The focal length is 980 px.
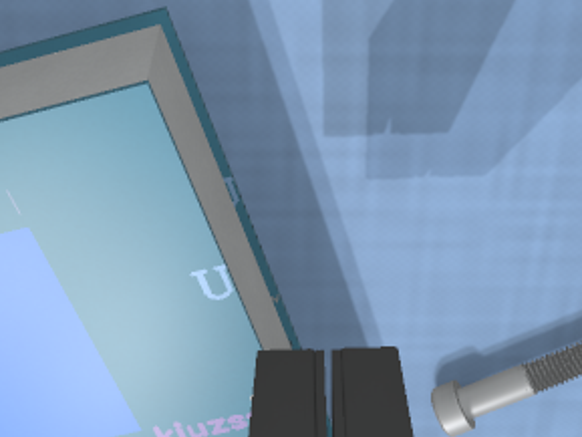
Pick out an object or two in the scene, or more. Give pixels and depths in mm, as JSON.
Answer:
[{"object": "bolt", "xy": [524, 381], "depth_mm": 174}]

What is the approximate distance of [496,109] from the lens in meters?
0.148

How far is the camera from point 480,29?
14.0 cm

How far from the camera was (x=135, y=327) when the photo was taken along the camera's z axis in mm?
144

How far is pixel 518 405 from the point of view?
18.8cm

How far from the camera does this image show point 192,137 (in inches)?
5.57
